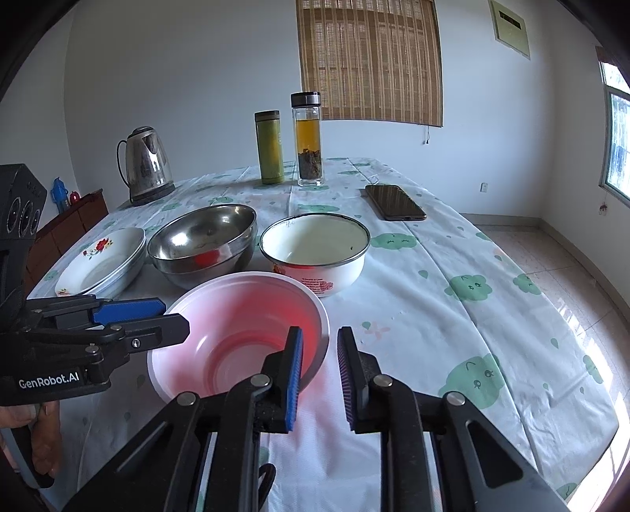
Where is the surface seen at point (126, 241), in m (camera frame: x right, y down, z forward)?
(-0.313, -0.049, 0.305)

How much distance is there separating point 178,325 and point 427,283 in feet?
0.75

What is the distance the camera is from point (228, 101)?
1.41m

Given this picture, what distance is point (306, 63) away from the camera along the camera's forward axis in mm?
1317

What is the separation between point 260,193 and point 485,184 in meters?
2.35

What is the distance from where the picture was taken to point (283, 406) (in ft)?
0.23

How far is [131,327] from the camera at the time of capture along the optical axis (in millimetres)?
98

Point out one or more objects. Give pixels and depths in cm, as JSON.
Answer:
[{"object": "white enamel bowl", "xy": [315, 246], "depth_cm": 27.4}, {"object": "green flask", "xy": [270, 147], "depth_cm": 51.3}, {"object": "pink plastic bowl", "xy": [240, 323], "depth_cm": 18.1}, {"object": "steel bowl", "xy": [203, 240], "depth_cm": 27.8}, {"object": "black phone", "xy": [396, 203], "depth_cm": 40.0}, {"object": "kettle", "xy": [146, 165], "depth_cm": 54.8}]

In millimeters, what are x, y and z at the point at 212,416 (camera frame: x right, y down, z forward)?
(-35, 48, 64)

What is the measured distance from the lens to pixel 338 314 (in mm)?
210

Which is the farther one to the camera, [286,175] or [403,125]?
[403,125]

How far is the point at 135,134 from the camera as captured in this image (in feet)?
1.59

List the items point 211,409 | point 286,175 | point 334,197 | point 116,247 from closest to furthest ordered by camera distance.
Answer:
point 211,409, point 116,247, point 334,197, point 286,175

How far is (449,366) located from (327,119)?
190.6 centimetres

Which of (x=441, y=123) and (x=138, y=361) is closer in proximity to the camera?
(x=138, y=361)

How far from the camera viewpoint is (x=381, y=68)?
52.61 inches

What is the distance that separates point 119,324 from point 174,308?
0.06 metres

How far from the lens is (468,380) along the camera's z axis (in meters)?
0.14
